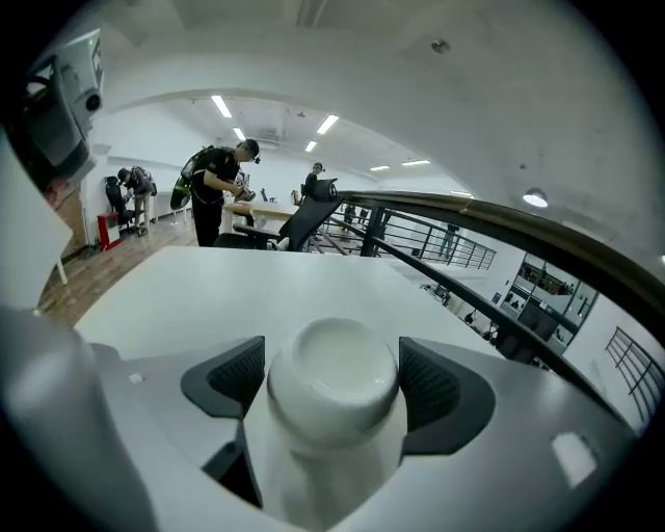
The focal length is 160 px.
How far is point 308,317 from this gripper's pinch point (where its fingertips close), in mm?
96

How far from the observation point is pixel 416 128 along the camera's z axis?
5.897ft

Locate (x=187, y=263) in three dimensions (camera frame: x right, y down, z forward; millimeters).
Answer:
(-282, 0, 242)

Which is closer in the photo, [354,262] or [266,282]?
[266,282]

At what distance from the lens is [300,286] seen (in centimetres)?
26.4

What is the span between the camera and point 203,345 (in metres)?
0.121

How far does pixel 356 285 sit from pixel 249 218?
115.6cm

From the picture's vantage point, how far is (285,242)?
40.89 inches

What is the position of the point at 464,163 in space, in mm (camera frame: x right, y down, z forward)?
(2693, -2025, 2279)

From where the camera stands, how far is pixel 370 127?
69.18 inches

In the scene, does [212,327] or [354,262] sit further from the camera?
[354,262]

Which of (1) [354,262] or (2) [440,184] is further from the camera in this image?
(2) [440,184]

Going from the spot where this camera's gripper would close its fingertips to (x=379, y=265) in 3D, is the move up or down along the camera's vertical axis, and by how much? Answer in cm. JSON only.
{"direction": "up", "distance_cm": 4.7}

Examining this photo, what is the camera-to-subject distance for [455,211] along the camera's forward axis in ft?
1.146

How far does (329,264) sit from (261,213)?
3.416 ft

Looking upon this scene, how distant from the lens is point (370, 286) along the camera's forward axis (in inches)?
12.21

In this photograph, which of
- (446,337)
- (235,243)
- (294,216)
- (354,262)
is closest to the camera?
(446,337)

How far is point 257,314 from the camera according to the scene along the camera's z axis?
0.182m

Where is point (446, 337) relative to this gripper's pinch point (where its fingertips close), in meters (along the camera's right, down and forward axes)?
(0.184, 0.062, 0.092)

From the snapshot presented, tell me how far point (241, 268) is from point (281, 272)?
0.250ft

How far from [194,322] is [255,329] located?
0.244ft

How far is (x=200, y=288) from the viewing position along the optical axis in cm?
19.4

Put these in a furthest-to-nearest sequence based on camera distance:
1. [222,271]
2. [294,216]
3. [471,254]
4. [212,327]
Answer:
[471,254]
[294,216]
[222,271]
[212,327]

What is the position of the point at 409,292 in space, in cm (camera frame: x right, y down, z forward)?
(17.0, 6.4, 31.8)

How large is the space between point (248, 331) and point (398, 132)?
286.4 cm

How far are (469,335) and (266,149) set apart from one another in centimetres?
633.9

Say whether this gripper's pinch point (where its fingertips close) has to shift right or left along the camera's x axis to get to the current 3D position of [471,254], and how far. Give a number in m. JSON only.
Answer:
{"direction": "right", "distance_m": 4.299}
